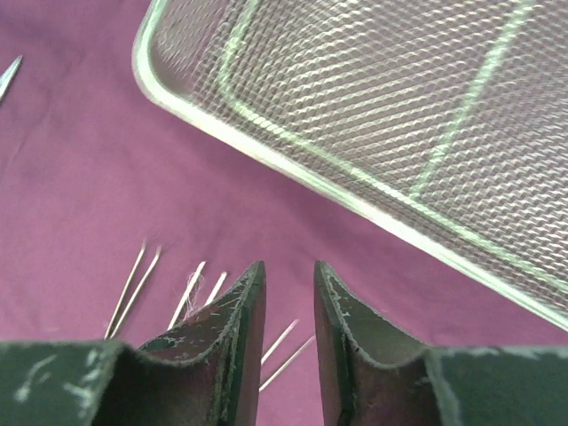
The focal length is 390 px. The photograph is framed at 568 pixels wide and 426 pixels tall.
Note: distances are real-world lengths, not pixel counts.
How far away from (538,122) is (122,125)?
0.920ft

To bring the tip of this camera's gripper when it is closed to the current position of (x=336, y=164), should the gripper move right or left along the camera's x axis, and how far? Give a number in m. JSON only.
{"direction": "right", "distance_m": 0.033}

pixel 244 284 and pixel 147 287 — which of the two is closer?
pixel 244 284

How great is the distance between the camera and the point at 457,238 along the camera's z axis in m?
0.255

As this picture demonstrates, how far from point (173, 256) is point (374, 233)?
14.2 cm

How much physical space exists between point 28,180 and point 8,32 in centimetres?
10.1

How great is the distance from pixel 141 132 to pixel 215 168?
5.6cm

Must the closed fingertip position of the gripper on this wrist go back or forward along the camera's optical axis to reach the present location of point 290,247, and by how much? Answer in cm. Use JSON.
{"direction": "forward", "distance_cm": 11.9}

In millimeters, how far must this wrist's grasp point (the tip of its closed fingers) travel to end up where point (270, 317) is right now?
137

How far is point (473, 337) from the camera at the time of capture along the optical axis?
265 mm

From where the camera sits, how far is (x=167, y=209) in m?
0.272

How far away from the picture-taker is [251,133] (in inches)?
10.24

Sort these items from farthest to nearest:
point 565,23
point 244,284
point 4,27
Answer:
point 4,27 → point 565,23 → point 244,284

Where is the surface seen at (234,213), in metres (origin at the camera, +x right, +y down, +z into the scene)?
(-0.034, 0.000, 0.268)

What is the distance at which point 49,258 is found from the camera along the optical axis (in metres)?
0.282

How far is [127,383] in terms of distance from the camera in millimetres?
38

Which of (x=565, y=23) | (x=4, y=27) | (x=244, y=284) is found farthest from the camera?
(x=4, y=27)

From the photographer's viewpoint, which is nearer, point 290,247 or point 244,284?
point 244,284

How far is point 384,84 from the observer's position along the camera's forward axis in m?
0.250

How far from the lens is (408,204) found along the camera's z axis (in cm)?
25.6

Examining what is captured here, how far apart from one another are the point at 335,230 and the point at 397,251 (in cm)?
4.5

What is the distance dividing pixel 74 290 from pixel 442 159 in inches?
10.87

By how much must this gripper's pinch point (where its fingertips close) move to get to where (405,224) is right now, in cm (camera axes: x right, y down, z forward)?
(8.0, -1.4, 10.9)

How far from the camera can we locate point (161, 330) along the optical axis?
28.2cm

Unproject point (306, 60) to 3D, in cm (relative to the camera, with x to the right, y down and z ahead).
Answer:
(1.5, -10.0, 25.2)

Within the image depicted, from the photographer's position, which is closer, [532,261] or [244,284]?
[244,284]

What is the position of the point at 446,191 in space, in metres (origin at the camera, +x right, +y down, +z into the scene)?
(0.110, -0.015, 0.254)
